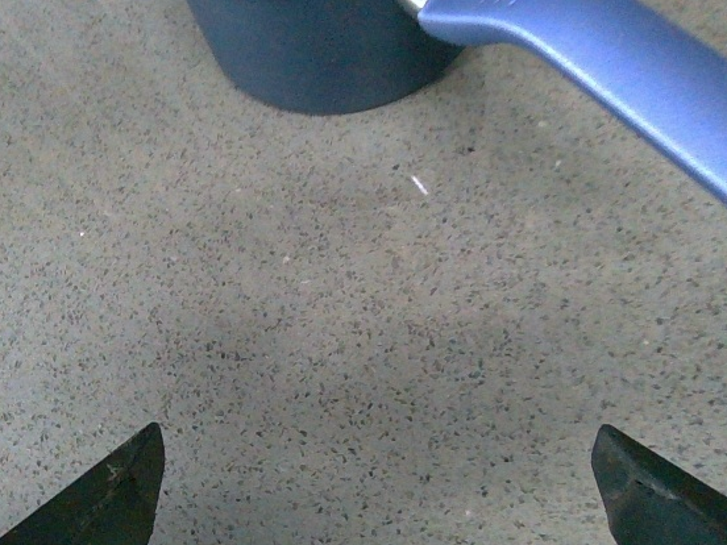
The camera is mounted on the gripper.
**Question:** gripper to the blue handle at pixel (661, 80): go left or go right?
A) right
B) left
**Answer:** A

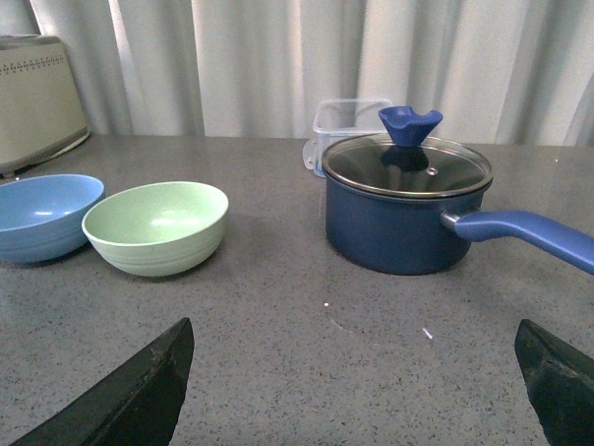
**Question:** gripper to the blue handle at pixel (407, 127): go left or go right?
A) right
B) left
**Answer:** A

